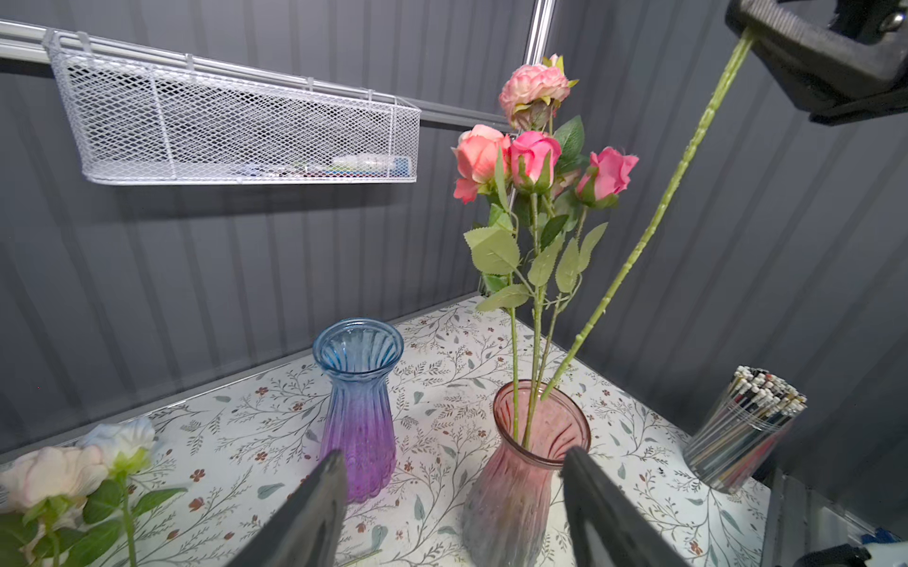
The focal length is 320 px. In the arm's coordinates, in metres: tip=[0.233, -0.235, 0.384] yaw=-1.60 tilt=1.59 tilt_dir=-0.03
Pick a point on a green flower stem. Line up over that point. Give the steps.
Green flower stem: pixel (745, 42)
Going straight down, the gripper lands: below the picture
Error right in the picture ≈ 0.149 m
Error up in the picture ≈ 0.149 m
Picture right, in the arm's axes = (cos(yaw), sin(yaw)) = (cos(-1.60), sin(-1.60)) = (-0.029, -1.000)
Picture up, in the arm's axes = (-sin(yaw), cos(yaw)) = (1.000, -0.029)
Move = error right × picture right + error up × picture up = 0.149 × (-0.029, -1.000) + 0.149 × (1.000, -0.029) = (0.145, -0.153) m
New position = tip + move = (0.233, -0.235) + (0.145, -0.153) = (0.378, -0.388) m
Length of the move = √(0.145² + (-0.153)²) = 0.211 m
Lined up already (within 0.02 m)? 0.211 ≥ 0.02, so no
